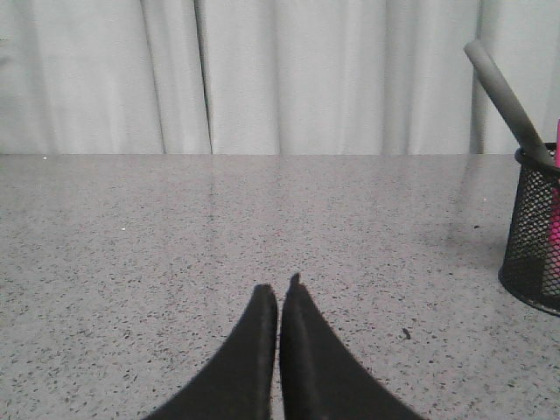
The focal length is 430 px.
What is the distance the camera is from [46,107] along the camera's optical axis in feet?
2.15

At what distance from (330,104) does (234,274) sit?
39.8 centimetres

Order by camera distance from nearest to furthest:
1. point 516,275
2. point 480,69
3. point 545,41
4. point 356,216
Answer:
point 480,69 < point 516,275 < point 356,216 < point 545,41

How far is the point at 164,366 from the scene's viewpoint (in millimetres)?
241

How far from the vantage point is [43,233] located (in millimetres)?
402

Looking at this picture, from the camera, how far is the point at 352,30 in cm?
59.9

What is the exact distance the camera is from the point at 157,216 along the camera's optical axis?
0.44m

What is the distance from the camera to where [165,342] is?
25.9cm

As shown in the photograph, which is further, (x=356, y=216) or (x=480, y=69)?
(x=356, y=216)

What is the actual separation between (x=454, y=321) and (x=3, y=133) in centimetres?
67.1

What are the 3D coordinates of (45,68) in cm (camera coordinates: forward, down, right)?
(63.9, -18.2, -34.5)

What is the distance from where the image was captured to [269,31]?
0.62 meters

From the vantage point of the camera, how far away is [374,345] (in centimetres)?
25.6

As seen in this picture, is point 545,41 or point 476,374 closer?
point 476,374

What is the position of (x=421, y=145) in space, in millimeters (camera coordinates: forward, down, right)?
(668, -72, 217)

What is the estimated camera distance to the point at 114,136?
0.66 metres

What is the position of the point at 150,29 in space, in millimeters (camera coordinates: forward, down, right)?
(619, -232, -185)

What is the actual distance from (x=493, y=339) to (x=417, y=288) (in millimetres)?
61

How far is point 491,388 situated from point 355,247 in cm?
16.3

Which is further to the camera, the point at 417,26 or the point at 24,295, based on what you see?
the point at 417,26

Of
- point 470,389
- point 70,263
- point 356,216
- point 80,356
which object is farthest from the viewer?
point 356,216

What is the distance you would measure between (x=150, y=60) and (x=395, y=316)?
1.689ft

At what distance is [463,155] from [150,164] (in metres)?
0.46
